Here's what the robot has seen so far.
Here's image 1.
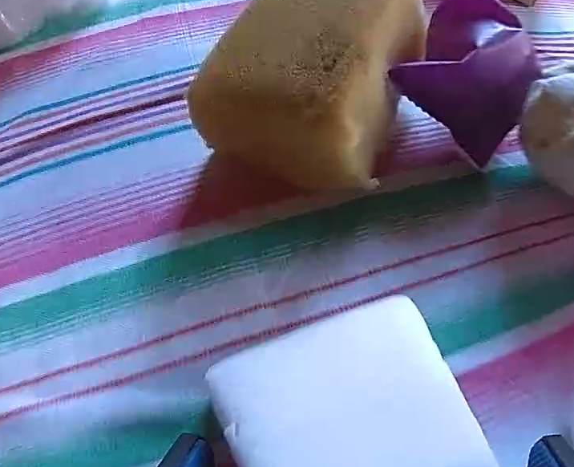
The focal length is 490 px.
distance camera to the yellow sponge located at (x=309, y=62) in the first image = 124 millimeters
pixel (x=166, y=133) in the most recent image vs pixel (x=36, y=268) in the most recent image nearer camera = Pixel (x=36, y=268) in the most recent image
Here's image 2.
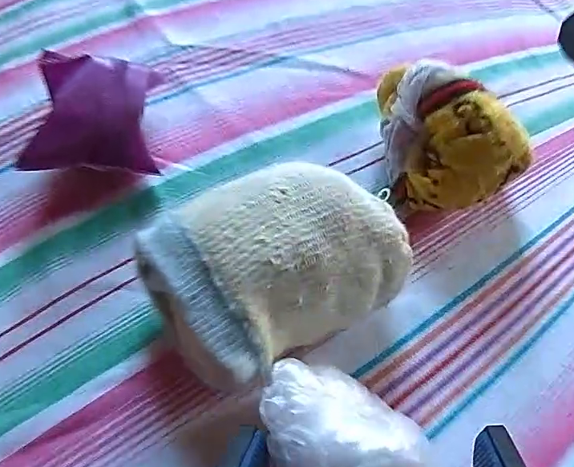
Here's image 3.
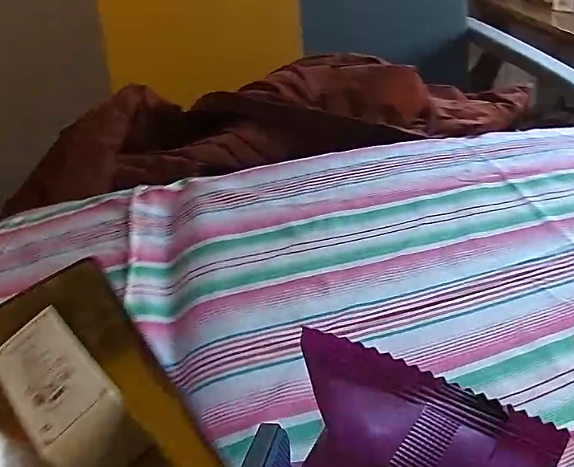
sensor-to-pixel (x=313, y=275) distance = 358 millimeters
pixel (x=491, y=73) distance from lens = 1319 millimeters
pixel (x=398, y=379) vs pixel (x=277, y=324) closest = Pixel (x=398, y=379)
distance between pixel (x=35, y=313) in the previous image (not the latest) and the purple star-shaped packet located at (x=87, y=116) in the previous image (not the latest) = 71 millimeters
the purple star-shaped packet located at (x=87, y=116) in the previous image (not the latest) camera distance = 168 millimeters
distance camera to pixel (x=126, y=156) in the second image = 177 millimeters
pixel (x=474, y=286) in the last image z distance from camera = 332 millimeters
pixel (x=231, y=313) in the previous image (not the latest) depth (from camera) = 123 millimeters
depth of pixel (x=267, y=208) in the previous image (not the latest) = 136 millimeters
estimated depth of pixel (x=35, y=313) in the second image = 152 millimeters
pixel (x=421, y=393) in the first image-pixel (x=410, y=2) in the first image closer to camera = Pixel (x=421, y=393) in the first image
